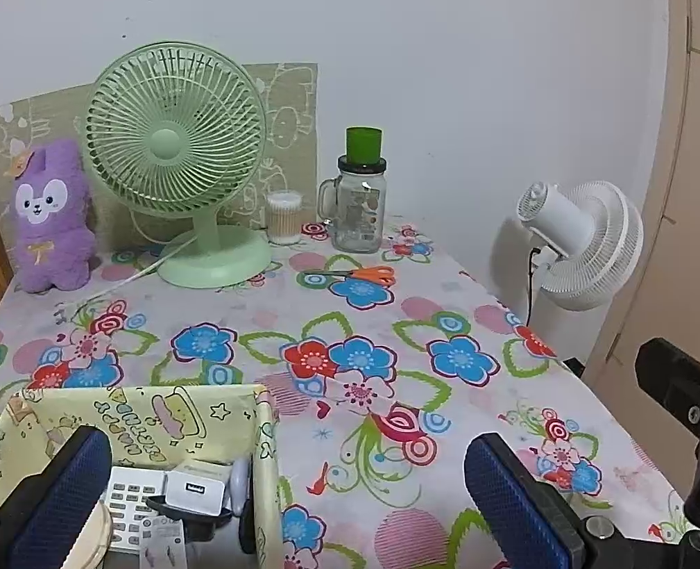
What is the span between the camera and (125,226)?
2.066 feet

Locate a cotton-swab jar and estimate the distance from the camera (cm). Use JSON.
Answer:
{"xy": [284, 214], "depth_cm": 65.3}

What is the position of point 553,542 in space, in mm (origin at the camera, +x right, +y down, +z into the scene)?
(42, 48, 65)

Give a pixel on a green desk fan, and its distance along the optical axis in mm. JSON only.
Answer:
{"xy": [180, 155], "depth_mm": 417}

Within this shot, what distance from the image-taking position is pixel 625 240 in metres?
0.700

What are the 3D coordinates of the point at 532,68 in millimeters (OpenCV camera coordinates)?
(404, -457, 770)

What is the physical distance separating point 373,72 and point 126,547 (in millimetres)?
730

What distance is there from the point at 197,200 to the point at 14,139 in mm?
356

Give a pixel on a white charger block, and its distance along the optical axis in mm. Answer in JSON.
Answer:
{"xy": [198, 493], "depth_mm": 241}

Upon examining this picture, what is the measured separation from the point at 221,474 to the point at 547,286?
0.784 metres

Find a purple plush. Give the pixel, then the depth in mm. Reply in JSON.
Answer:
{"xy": [50, 214], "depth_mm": 484}

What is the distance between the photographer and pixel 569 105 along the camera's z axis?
0.852 meters

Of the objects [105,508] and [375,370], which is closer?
[105,508]

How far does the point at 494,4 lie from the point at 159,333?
824 millimetres

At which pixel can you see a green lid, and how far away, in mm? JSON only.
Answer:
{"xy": [363, 145], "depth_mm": 586}

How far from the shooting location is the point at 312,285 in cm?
57.3

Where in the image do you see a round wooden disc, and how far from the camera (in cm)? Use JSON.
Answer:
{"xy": [87, 549], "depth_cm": 19.8}

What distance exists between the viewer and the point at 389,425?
0.370 meters

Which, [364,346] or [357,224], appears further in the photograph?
[357,224]

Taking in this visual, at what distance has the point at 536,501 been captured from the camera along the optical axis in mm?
78

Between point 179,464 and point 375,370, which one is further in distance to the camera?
point 375,370

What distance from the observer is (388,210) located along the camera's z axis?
81.7cm

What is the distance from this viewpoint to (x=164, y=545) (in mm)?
194
